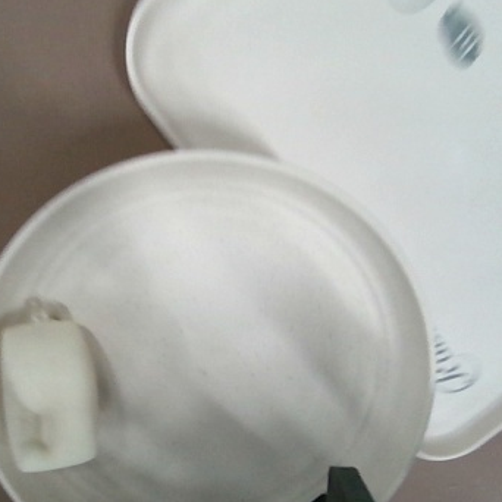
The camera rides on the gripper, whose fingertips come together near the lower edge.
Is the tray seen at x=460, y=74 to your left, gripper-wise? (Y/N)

N

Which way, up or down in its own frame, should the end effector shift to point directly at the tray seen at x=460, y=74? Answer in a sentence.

For pointing at the tray seen at x=460, y=74, the required vertical shift in the gripper frame is up.

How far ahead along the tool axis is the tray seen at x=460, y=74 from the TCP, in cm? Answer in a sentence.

The approach-axis offset between the TCP and the tray seen at x=460, y=74 is 10.9 cm.

